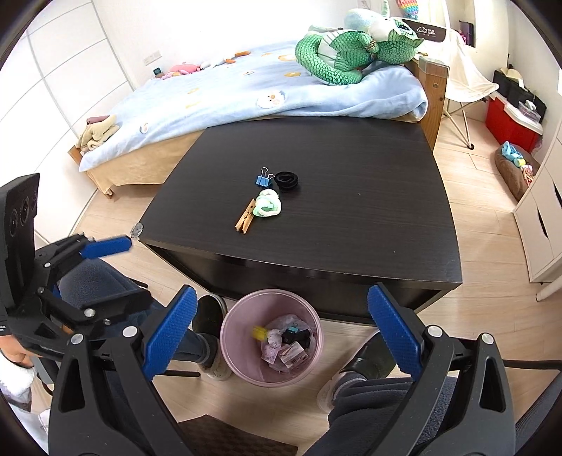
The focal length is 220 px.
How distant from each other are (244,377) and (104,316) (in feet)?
1.103

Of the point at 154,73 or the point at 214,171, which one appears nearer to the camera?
the point at 214,171

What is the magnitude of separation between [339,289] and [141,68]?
2500 mm

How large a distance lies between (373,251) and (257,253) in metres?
0.155

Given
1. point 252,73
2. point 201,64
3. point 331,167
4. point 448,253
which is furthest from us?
point 201,64

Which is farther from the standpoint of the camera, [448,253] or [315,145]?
[315,145]

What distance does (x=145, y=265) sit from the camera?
0.839 meters

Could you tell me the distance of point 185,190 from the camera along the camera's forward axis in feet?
1.374

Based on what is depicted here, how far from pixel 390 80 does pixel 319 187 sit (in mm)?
393

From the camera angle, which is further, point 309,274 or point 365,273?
point 309,274

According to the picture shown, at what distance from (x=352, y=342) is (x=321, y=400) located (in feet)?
0.614

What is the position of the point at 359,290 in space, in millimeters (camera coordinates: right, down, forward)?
(135, 109, 342)

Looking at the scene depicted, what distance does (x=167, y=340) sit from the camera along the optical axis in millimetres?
74

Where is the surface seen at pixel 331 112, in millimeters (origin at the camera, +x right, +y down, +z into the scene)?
(122, -280, 461)

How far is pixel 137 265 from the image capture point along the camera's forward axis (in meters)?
0.853

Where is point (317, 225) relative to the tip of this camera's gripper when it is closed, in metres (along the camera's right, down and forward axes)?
(0.051, -0.040, 0.172)

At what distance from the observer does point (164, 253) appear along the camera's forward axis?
466 millimetres

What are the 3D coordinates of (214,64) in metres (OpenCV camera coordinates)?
(-0.494, -1.220, 1.221)

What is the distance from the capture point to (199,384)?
1.695 ft

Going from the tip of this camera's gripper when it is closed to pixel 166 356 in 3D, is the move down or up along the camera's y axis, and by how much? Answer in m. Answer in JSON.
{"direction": "down", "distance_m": 0.019}

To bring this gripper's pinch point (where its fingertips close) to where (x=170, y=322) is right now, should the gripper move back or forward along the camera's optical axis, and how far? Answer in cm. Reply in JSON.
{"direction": "back", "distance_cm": 4.9}

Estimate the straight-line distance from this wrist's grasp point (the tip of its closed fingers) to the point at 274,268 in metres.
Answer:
0.165

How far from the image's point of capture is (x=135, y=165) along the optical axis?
2.765ft

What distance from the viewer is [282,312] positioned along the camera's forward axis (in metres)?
0.544

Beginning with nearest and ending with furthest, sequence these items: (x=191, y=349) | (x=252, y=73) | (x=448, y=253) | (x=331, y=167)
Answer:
(x=448, y=253) → (x=331, y=167) → (x=191, y=349) → (x=252, y=73)

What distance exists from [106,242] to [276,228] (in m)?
0.225

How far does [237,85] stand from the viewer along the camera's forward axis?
71.6 centimetres
